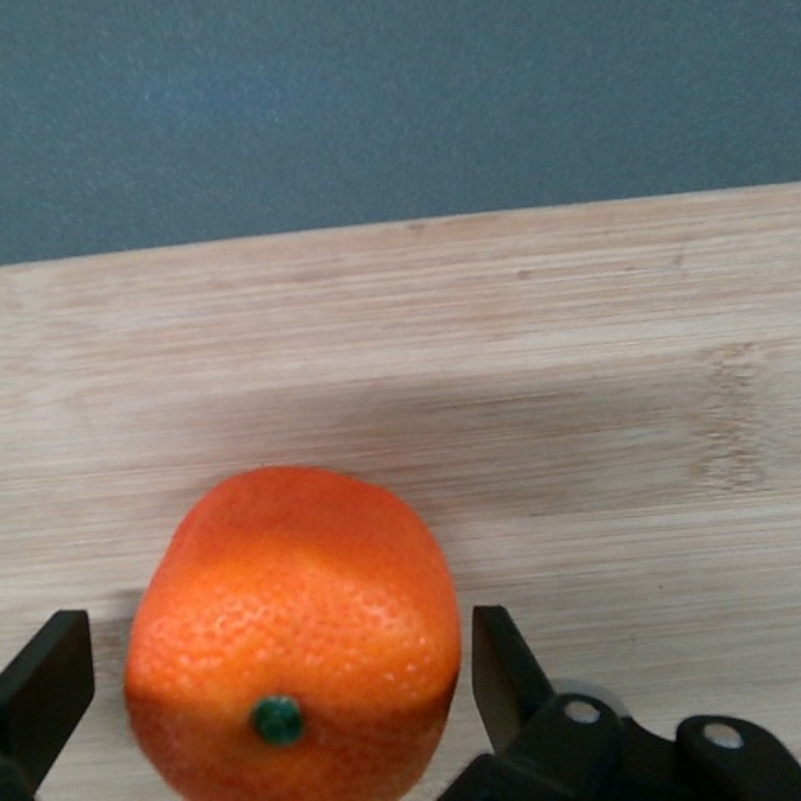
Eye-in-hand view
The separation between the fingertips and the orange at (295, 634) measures 0.061 m.
